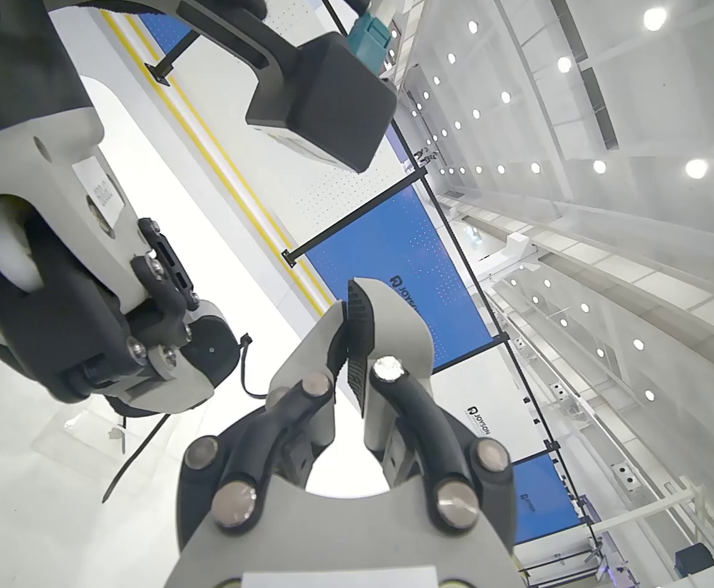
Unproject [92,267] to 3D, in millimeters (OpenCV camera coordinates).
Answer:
(-66, -7, 75)

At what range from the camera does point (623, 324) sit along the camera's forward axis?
12.505 feet

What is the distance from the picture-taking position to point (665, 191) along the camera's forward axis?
2861mm

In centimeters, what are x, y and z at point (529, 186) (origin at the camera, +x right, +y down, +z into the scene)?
(270.2, -168.2, 465.0)

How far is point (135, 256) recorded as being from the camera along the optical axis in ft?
0.30

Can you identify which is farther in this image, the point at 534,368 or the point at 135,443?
the point at 534,368

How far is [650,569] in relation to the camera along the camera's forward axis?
3477mm

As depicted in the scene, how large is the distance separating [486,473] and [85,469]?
299mm

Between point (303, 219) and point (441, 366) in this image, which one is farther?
point (441, 366)

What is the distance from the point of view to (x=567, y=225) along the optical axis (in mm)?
4225

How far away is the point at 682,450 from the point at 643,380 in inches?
41.45

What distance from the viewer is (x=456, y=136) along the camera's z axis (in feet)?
17.40

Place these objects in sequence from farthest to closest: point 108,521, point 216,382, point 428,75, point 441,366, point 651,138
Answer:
point 428,75 > point 651,138 > point 441,366 > point 108,521 > point 216,382

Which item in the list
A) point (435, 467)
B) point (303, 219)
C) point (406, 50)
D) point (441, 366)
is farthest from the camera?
point (406, 50)

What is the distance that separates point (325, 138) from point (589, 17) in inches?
164.14

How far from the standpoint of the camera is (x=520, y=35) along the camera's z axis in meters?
3.21

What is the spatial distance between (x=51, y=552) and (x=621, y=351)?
554.6 centimetres

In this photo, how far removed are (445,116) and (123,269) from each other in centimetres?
616.6

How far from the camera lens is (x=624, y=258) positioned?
3.49m

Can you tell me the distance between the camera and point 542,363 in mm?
4725

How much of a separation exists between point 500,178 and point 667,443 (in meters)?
4.58

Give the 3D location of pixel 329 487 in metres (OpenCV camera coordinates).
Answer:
(-0.043, 0.297, 0.478)

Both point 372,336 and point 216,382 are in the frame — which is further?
point 216,382
